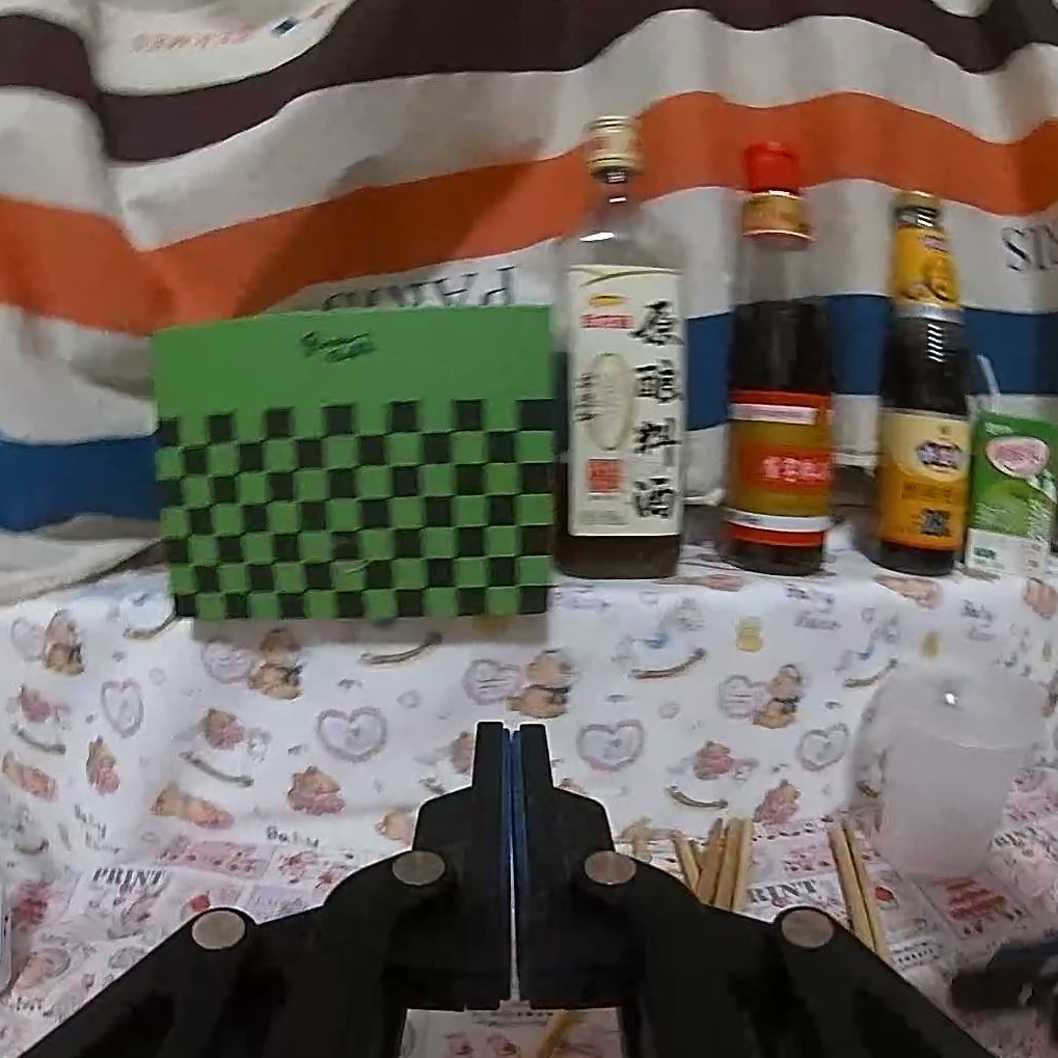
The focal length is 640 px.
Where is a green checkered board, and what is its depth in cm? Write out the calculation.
Location: (359, 465)
Edges: (354, 308), (362, 620)
Apparent size = √((362 - 354)² + (620 - 308)²) = 312 px
True size ≈ 13.2 cm
Depth = focal length × true size / apparent size = 640 × 13.2 / 312 = 27.1 cm
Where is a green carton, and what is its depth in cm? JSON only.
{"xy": [1013, 496], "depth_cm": 32.3}
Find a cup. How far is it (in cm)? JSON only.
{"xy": [946, 777], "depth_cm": 24.9}
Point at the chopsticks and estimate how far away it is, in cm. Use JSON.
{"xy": [723, 865], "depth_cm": 29.9}
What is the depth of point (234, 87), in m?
0.279
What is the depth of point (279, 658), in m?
0.296
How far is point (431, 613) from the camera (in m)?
0.275
